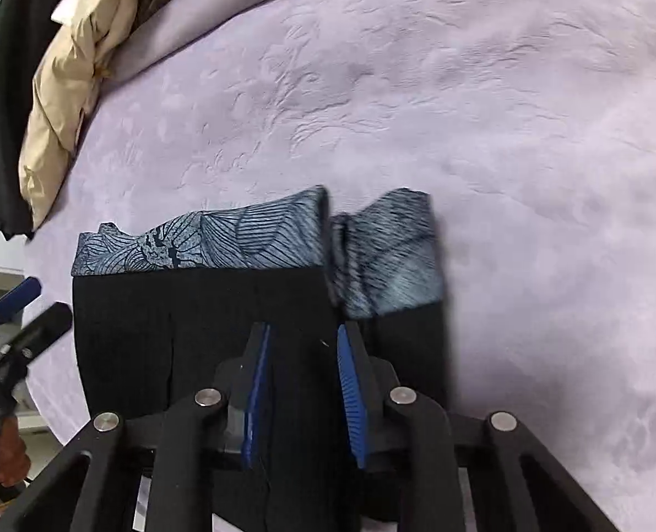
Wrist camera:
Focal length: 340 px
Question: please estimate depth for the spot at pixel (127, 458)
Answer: About 61 mm.

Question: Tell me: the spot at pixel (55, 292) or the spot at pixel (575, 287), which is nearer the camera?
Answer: The spot at pixel (575, 287).

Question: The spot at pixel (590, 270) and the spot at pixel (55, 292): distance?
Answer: About 638 mm.

